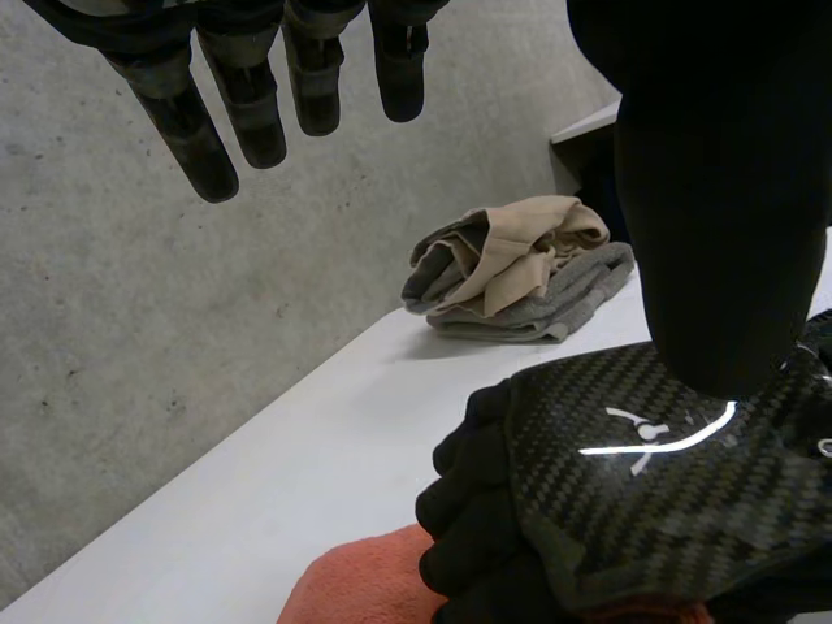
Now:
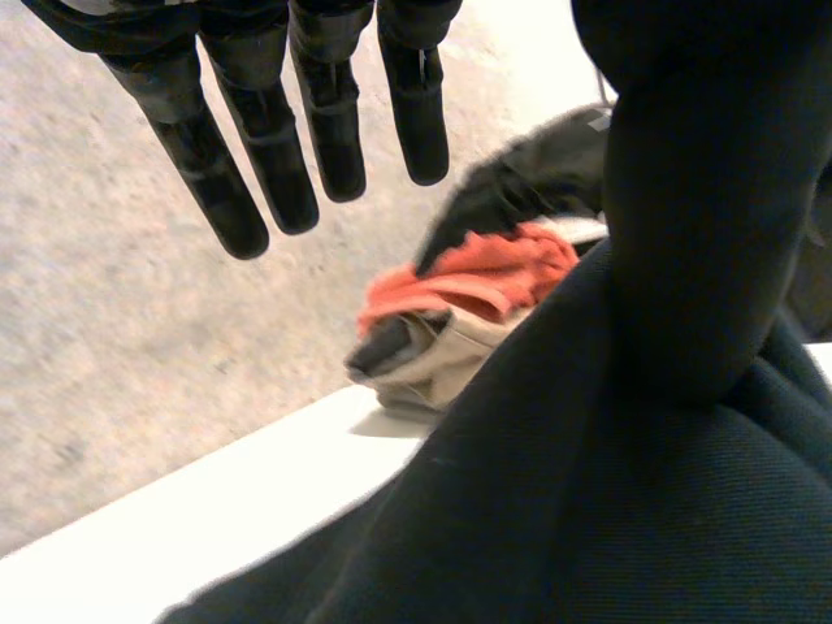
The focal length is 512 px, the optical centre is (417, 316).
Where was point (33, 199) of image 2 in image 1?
[88, 187]
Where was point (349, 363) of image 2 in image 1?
[403, 294]
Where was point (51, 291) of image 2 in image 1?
[125, 270]
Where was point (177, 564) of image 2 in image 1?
[308, 485]
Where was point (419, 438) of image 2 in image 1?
[477, 354]
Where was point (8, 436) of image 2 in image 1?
[125, 401]
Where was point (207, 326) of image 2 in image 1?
[259, 277]
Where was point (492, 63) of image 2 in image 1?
out of view
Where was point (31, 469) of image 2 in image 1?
[150, 425]
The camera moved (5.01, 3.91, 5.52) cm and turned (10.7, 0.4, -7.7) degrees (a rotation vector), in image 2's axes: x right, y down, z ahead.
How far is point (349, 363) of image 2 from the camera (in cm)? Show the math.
Same point in image 1: (403, 294)
Lens distortion: small
Corrected for the turn = (403, 294) rotated by (-10.7, -0.4, 7.7) degrees = (396, 388)
Parallax in x = 396 - 349 = 47 px
Pixels from centre = 396 - 417 = -21 px
Depth = (focal length * move right - pixels from centre * move ahead) / parallax = (512 * 5.01 - (-21) * 5.52) / 47 = (2565.12 - (-115.92)) / 47 = 2681.04 / 47 = 57.0 cm
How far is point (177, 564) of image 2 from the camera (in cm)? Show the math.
Same point in image 1: (308, 485)
Lens distortion: small
Corrected for the turn = (308, 485) rotated by (-10.7, -0.4, 7.7) degrees = (265, 581)
Parallax in x = 265 - 177 = 88 px
Pixels from centre = 265 - 417 = -152 px
Depth = (focal length * move right - pixels from centre * move ahead) / parallax = (512 * 5.01 - (-152) * 5.52) / 88 = (2565.12 - (-839.04)) / 88 = 3404.16 / 88 = 38.7 cm
